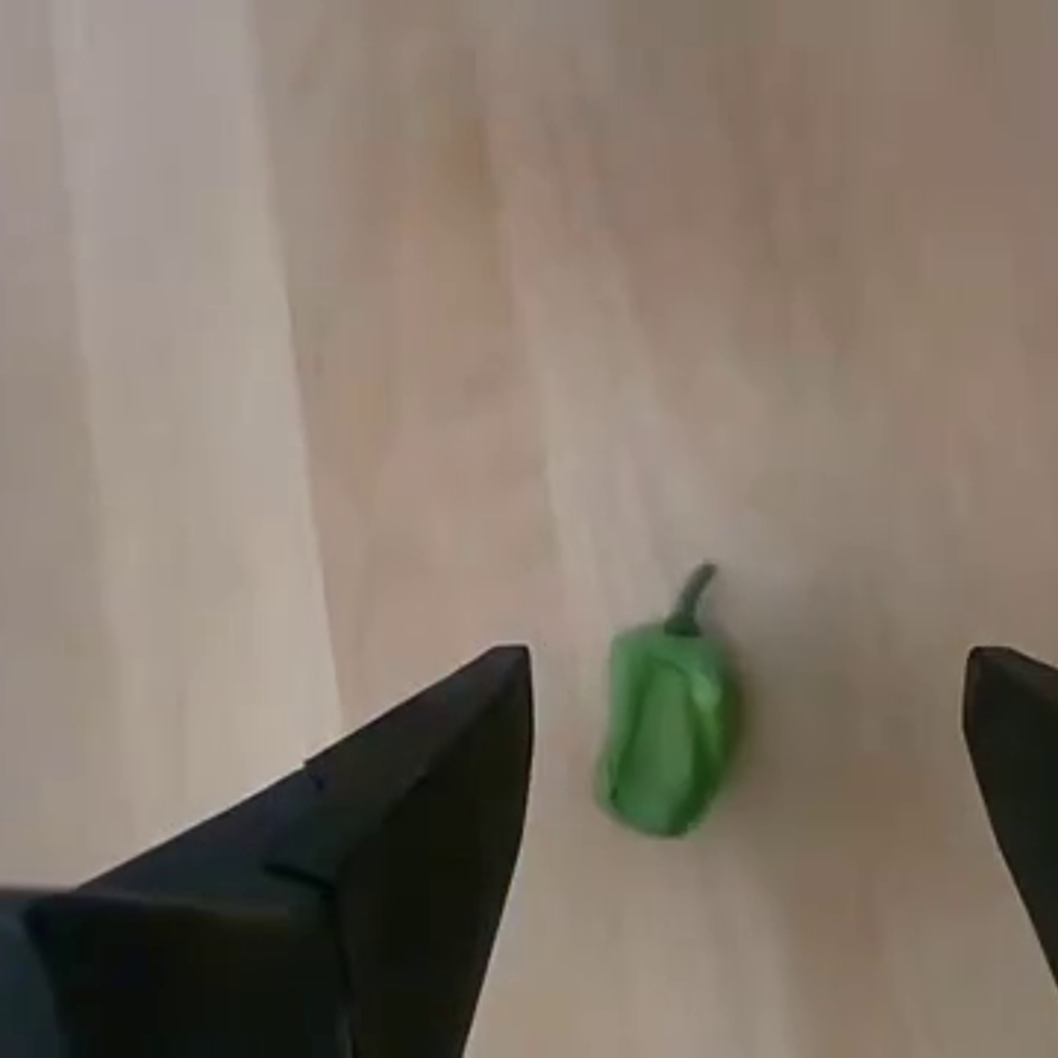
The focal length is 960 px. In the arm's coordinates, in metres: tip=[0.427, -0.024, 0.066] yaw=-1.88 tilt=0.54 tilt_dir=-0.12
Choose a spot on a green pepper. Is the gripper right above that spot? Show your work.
Green pepper: pixel (671, 724)
Where the gripper would land: (770, 709)
Offset right in the image ≈ -0.016 m
Offset up in the image ≈ -0.003 m
Image right, in the arm's axes = (cos(yaw), sin(yaw)) = (cos(-1.88), sin(-1.88)) = (-0.304, -0.953)
Image up, in the arm's axes = (-sin(yaw), cos(yaw)) = (0.953, -0.304)
Move = offset right * image right + offset up * image up = -0.016 * (-0.304, -0.953) + (-0.003) * (0.953, -0.304) = (0.002, 0.016) m
Target = tip + move = (0.427, -0.024) + (0.002, 0.016) = (0.429, -0.008) m
Distance to move = sqrt(0.002^2 + 0.016^2) = 0.016 m
Lined up (within 0.02 m)? 0.016 < 0.02, so yes
